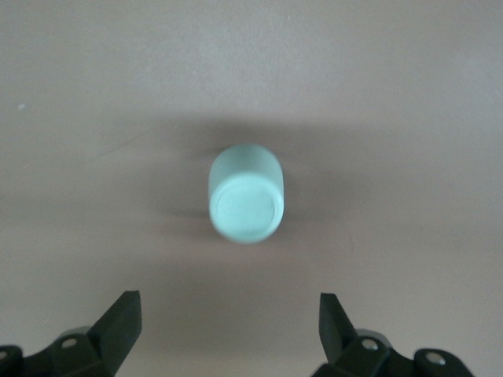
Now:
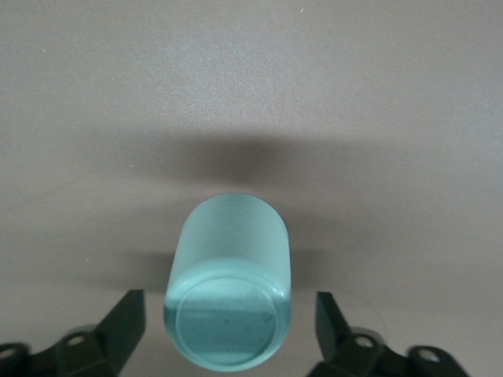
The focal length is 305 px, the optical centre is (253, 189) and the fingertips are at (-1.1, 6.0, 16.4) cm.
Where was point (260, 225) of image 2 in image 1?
[264, 159]
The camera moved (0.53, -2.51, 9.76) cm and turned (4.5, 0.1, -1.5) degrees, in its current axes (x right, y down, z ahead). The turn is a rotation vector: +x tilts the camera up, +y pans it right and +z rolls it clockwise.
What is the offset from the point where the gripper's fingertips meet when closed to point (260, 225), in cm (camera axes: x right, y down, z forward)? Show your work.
Same point in image 1: (264, 159)
Lens distortion: small
Corrected for the turn = (264, 159) rotated by (-4.5, -0.1, 1.5) degrees = (264, 183)
Parallax in y = 183 - 225 = -42 px
Pixels from centre = 183 - 189 = -6 px
Depth = (focal length * move down - pixels from centre * move ahead) / parallax = (305 * (-2.51) - (-6) * 9.76) / (-42) = (-765.55 - (-58.56)) / (-42) = -706.99 / (-42) = 16.8 cm
Right of the camera = (x - centre x) * depth / focal length = (260 - 253) * 16.8 / 305 = 0.4 cm
Down from the camera = (y - centre y) * depth / focal length = (225 - 189) * 16.8 / 305 = 2.0 cm
Offset = (right, down, depth) - fingertips = (0.4, 2.0, 16.8) - (-1.1, 6.0, 16.4) = (1.5, -4.0, 0.4) cm
Is that point where the fingertips would close? no
